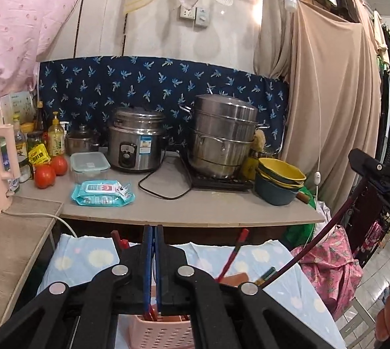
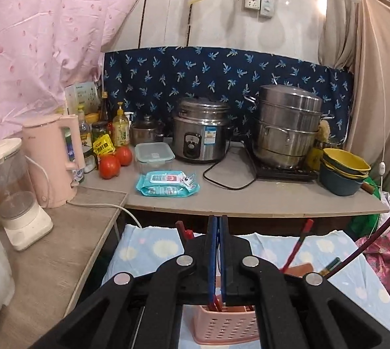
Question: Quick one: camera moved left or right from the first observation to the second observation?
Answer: left

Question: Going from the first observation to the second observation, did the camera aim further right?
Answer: no

